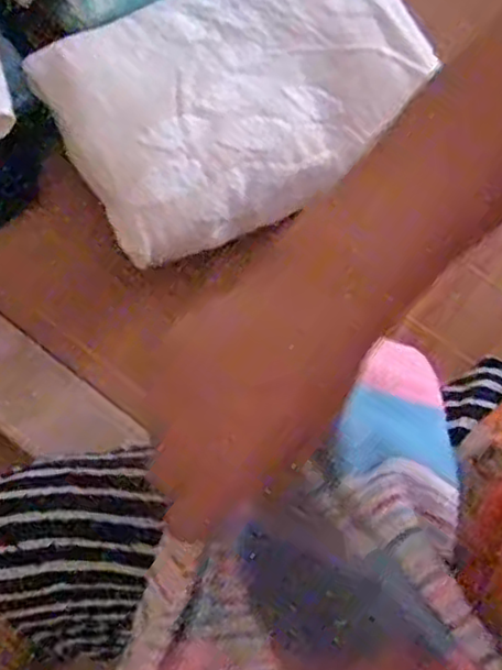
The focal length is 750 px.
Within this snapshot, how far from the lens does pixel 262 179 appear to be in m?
0.532

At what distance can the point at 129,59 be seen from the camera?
0.548 metres

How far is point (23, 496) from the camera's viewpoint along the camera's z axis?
46.7 centimetres

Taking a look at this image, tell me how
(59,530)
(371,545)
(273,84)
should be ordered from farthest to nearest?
(273,84)
(59,530)
(371,545)

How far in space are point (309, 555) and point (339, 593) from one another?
0.79 inches

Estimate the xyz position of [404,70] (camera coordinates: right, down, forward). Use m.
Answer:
(0.110, -0.190, 0.544)

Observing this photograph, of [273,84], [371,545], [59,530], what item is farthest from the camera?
[273,84]

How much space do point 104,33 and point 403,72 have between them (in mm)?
225

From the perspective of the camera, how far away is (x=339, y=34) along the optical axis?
55.1cm

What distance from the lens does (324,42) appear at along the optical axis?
0.550 meters

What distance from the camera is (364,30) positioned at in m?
0.551

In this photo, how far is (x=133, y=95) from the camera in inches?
20.97

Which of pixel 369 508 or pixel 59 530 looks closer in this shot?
pixel 369 508

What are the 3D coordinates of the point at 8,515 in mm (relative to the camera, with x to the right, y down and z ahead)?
(-152, 114, 461)

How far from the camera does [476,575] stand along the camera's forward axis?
12.95 inches

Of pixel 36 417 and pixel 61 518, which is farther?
pixel 36 417

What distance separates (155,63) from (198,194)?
11.2cm

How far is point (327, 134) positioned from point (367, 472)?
11.20 inches

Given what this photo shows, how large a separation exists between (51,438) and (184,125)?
0.819ft

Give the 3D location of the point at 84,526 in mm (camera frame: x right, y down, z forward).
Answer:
(-102, 117, 450)

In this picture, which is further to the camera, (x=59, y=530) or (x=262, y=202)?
(x=262, y=202)

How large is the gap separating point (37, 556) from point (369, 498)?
22.4cm

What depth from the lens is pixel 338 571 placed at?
32.2 centimetres
